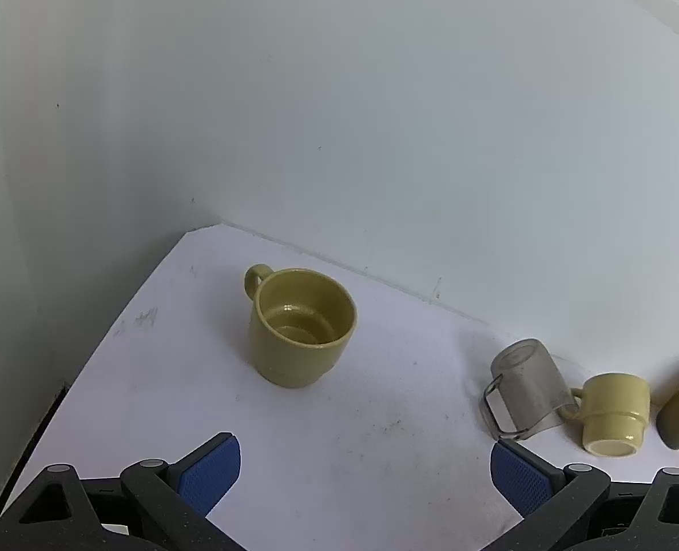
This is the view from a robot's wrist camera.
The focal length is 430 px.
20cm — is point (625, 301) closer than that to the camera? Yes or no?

No.

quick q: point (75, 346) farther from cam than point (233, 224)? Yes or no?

Yes.

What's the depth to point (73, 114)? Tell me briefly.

Point (73, 114) sits 47.1cm from the camera.

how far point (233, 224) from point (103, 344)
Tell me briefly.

A straight line from point (233, 224) to point (103, 344) would be 22.4cm long.

